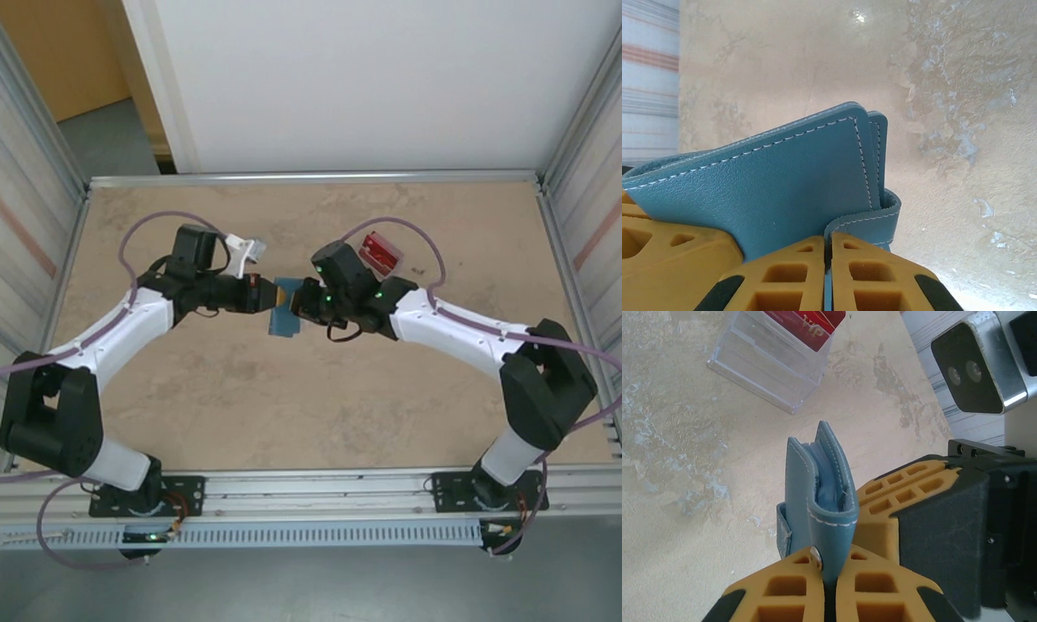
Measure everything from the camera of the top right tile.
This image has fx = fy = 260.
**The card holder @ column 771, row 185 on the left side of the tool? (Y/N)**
Y

